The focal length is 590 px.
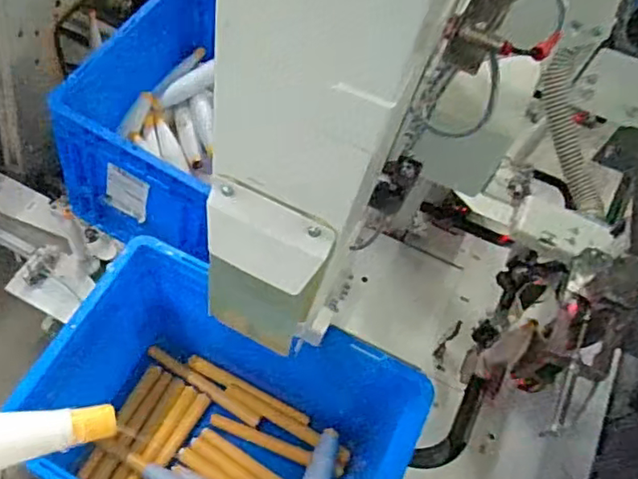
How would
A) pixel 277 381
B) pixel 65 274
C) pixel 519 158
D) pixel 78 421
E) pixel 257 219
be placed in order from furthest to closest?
pixel 519 158, pixel 65 274, pixel 277 381, pixel 257 219, pixel 78 421

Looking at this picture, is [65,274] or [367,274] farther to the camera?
[367,274]

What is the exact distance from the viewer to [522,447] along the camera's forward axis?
1.306 m

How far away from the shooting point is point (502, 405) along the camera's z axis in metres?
1.324

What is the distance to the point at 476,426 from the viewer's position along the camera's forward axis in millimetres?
1302

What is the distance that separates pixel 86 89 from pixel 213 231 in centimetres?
57.0

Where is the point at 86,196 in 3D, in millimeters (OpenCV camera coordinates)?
(-389, -72, 935)

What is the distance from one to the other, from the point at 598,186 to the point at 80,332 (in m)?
0.993

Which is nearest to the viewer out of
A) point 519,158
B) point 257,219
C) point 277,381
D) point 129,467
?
point 257,219

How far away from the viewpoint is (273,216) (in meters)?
0.373

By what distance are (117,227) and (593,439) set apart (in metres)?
1.087

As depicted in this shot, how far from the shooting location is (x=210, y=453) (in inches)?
32.31

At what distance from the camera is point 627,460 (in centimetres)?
121.2

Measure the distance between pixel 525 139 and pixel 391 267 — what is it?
0.567 metres

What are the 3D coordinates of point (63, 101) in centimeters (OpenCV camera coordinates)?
(-37.8, -20.3, 82.9)

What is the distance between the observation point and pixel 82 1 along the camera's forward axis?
4.742 ft

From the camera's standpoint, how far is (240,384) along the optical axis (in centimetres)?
88.7

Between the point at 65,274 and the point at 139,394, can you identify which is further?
the point at 65,274

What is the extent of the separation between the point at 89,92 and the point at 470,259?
3.390ft

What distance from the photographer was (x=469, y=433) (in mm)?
1299

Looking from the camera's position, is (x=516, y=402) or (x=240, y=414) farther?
(x=516, y=402)

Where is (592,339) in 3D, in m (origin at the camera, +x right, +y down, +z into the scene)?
(0.421, 0.161, 1.000)

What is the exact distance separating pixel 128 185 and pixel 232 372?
0.336 meters
